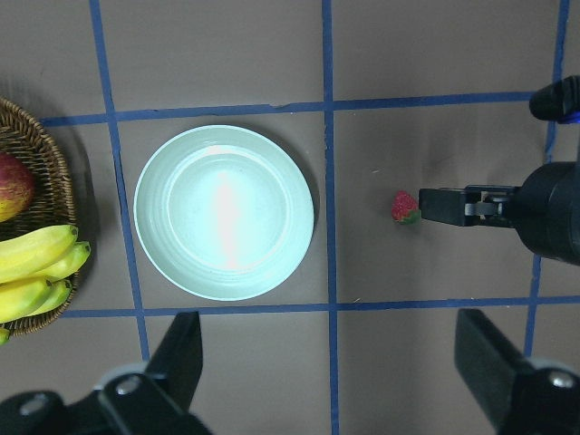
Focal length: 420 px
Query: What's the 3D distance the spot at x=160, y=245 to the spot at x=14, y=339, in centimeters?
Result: Close to 24.8 centimeters.
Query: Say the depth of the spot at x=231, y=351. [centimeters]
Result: The spot at x=231, y=351 sits about 53.4 centimeters away.
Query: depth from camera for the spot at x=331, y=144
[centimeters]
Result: Its depth is about 46.5 centimeters.
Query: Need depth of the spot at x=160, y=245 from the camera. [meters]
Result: Depth: 0.482 meters.
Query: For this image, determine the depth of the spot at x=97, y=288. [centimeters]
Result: Depth: 51.7 centimeters.
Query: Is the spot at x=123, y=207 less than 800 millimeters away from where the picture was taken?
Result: Yes
